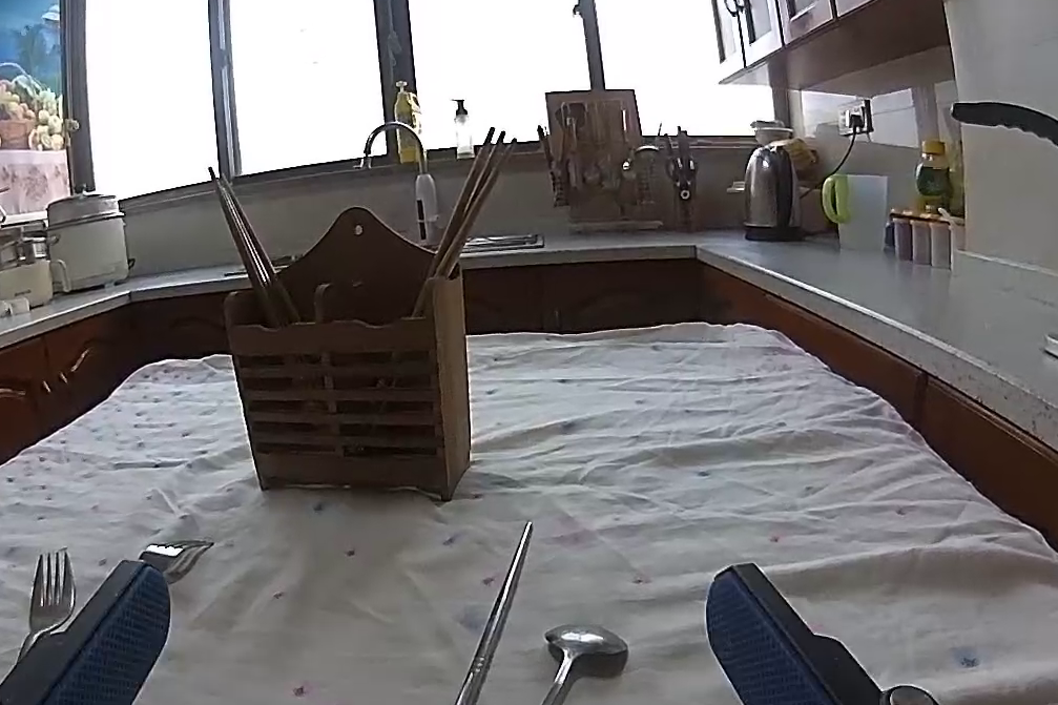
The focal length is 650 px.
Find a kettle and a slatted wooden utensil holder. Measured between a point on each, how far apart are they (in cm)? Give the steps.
Kettle: at (767, 185), depth ≈ 132.9 cm
Slatted wooden utensil holder: at (353, 393), depth ≈ 40.9 cm
Difference across the image ≈ 95.2 cm
Depth difference = 132.9 - 40.9 = 92.0 cm
Total distance = sqrt(difference across the image^2 + depth difference^2) = sqrt(95.2^2 + 92.0^2) = 132.4 cm
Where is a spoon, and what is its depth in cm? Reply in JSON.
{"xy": [586, 649], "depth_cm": 24.5}
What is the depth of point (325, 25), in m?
2.048
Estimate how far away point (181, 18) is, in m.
2.090
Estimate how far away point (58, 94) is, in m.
2.106
